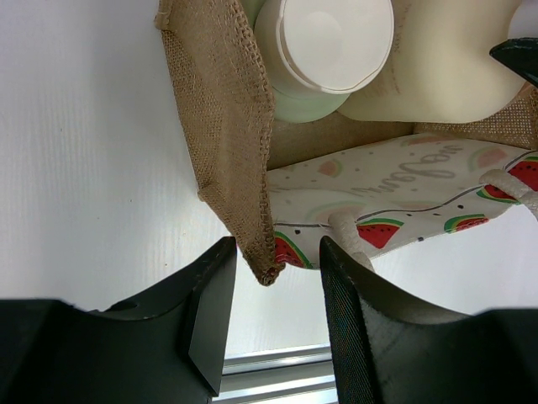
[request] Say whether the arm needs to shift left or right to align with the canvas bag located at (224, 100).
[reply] left
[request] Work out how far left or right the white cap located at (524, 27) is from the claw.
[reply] right by 10.0cm
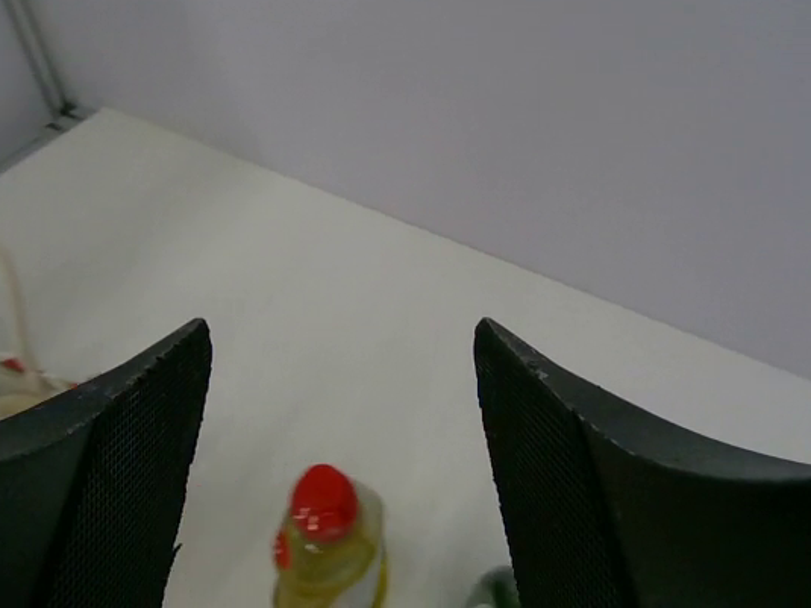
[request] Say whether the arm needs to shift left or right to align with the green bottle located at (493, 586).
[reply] right
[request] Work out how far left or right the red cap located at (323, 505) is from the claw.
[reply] left by 1.0cm
